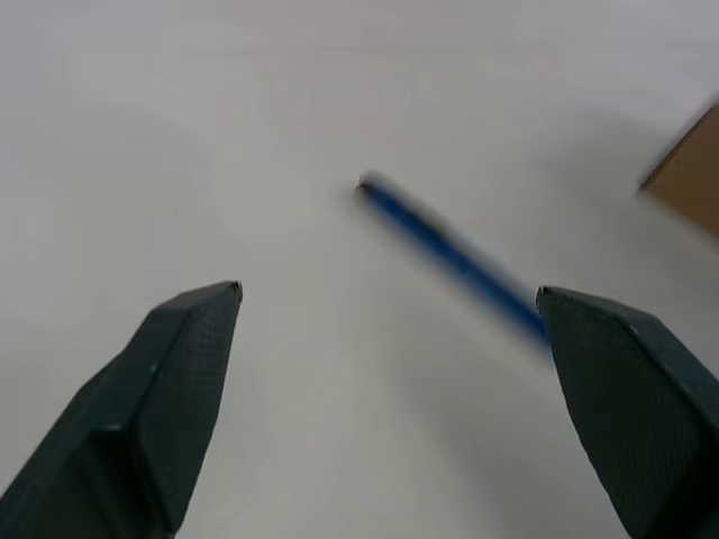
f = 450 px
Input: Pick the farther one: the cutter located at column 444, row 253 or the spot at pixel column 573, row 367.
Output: the cutter located at column 444, row 253
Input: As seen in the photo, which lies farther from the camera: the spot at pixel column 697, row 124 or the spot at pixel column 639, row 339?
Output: the spot at pixel column 697, row 124
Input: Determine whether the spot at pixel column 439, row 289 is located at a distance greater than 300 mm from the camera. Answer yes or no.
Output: no
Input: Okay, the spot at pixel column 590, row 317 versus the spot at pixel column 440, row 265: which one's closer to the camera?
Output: the spot at pixel column 590, row 317
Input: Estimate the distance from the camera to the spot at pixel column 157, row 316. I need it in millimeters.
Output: about 73 mm
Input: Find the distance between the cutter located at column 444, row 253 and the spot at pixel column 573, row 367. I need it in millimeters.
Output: about 125 mm
